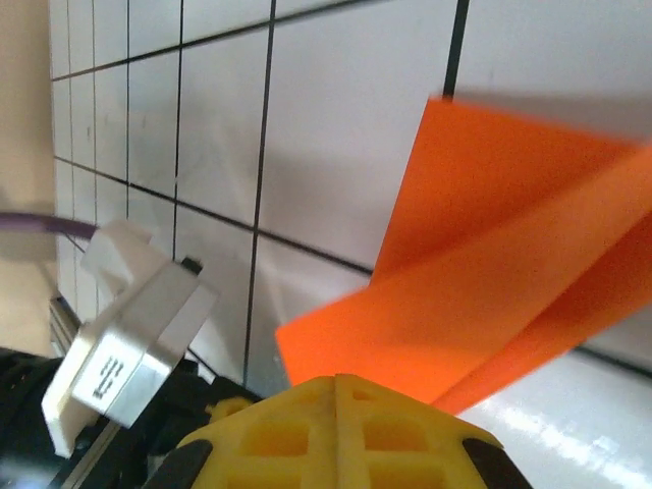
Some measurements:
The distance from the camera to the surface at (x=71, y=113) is 47.3 cm.
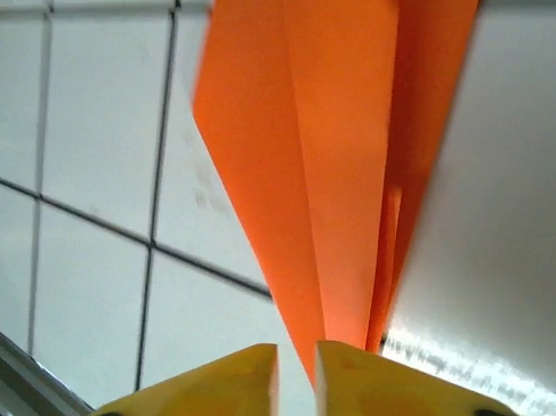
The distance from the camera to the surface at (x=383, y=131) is 13.1 cm.
